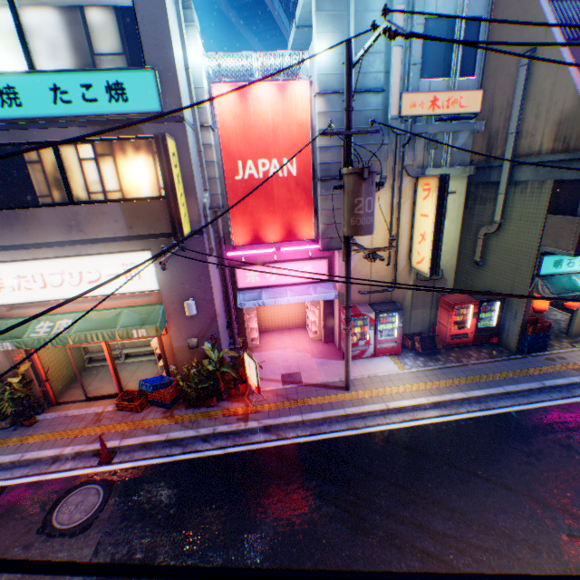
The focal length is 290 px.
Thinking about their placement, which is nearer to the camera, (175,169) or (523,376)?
(175,169)

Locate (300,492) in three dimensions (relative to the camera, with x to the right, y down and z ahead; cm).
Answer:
(26, 498, 714)

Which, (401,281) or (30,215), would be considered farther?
(401,281)

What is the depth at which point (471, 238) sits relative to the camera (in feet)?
44.0

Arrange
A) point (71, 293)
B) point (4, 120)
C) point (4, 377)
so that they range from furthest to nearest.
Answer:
point (4, 377), point (71, 293), point (4, 120)

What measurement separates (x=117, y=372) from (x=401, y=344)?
11.3 metres

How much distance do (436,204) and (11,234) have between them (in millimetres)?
12692

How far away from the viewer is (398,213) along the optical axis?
1086 cm

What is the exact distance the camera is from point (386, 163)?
10.3m

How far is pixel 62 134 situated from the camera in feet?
24.6

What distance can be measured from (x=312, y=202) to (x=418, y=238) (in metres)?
4.14

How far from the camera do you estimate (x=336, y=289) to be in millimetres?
12008

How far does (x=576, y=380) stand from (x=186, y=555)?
12.9m

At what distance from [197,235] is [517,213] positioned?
11629mm

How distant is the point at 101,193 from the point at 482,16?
13.1m

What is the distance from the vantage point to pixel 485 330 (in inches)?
483

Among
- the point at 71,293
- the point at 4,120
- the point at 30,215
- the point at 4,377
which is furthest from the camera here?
the point at 4,377

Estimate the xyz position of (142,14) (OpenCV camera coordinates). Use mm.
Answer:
(-3503, -6564, 6898)

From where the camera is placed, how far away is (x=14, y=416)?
9703 mm

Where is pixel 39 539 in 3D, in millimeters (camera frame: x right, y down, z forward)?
(-5630, 5610, 6516)

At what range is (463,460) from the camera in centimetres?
765

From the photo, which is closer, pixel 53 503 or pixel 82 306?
pixel 53 503

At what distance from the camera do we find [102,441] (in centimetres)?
820
